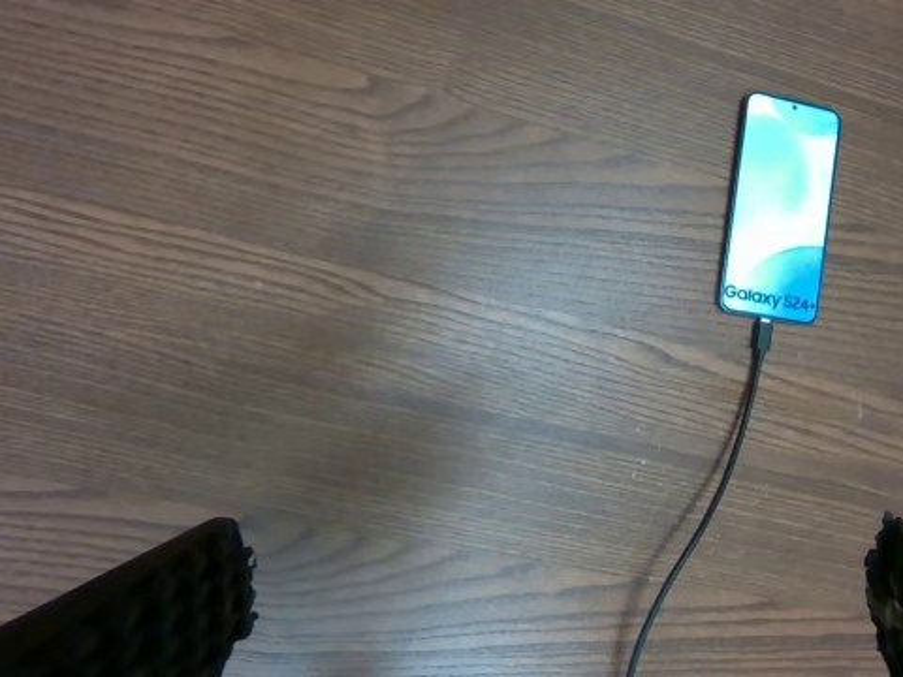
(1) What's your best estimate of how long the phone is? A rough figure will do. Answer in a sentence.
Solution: The object referred to as the phone is roughly 16 cm long.
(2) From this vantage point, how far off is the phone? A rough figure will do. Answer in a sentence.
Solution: The camera sees the phone at a depth of 43 cm.
